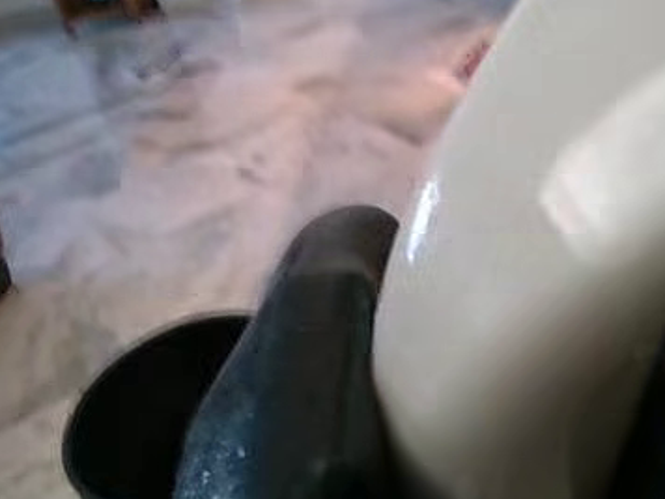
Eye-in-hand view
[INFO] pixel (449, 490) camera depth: 6.1 centimetres
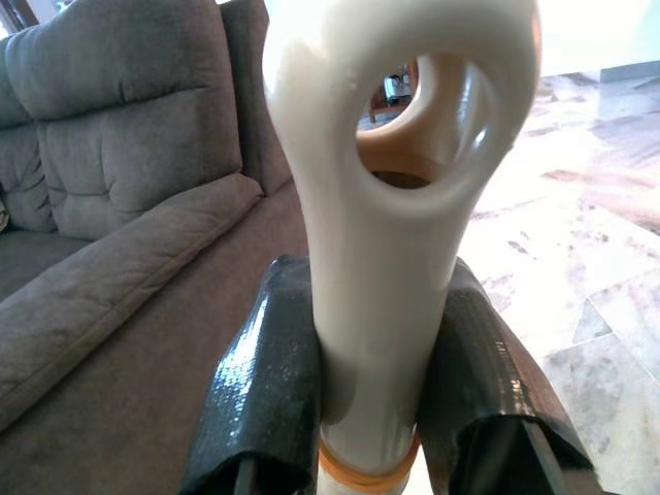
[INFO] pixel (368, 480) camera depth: 8.4 centimetres
